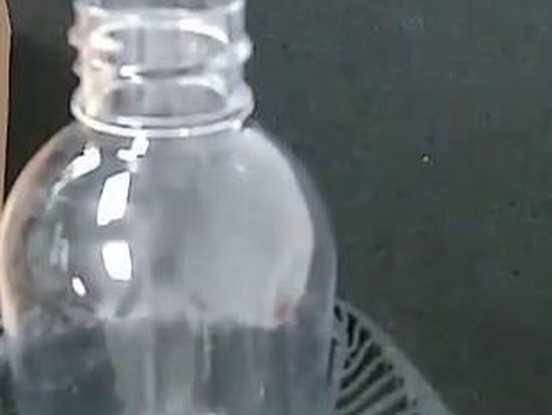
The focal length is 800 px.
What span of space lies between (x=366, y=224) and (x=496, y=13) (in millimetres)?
91

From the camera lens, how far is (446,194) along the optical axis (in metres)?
0.24

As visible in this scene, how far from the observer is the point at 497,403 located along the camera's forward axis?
0.694 feet

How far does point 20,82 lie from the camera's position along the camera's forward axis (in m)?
0.25

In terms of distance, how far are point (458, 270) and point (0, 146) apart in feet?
0.45

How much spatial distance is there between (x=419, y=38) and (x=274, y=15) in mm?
48

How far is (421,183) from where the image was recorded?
240mm

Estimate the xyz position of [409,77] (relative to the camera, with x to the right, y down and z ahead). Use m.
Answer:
(0.042, -0.041, 0.257)

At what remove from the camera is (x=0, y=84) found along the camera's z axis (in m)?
0.24

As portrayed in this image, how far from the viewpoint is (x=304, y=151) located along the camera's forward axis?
244 millimetres

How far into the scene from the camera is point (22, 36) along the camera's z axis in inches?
10.32

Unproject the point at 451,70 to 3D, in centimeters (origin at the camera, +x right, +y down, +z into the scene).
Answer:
(5.5, -4.3, 25.9)

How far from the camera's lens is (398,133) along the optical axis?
0.812 feet

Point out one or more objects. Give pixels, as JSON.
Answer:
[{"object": "clear uncapped bottle", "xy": [164, 185]}]
